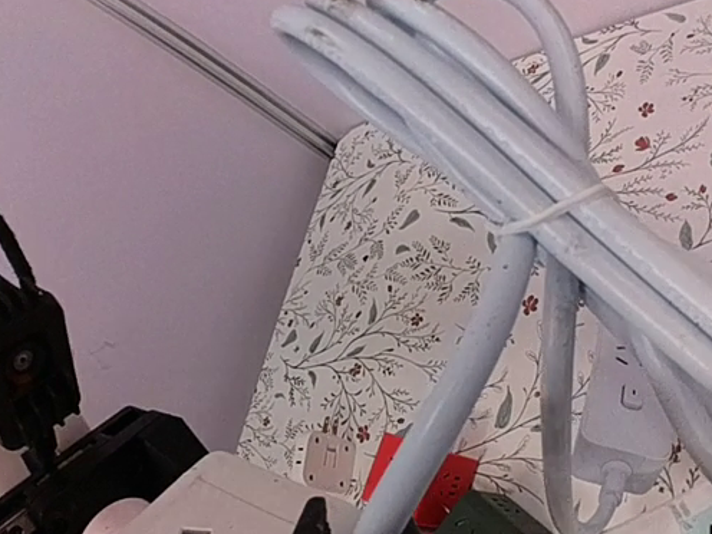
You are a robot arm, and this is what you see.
- the surface at (297, 23) or the surface at (353, 369) farther away: The surface at (353, 369)
- the surface at (672, 451) or the surface at (88, 29) farther away: The surface at (88, 29)
- the surface at (398, 190) depth estimate: 0.613 m
- the surface at (50, 55) depth (from camera): 0.544 m
- the surface at (386, 296) distance from lens: 0.538 m
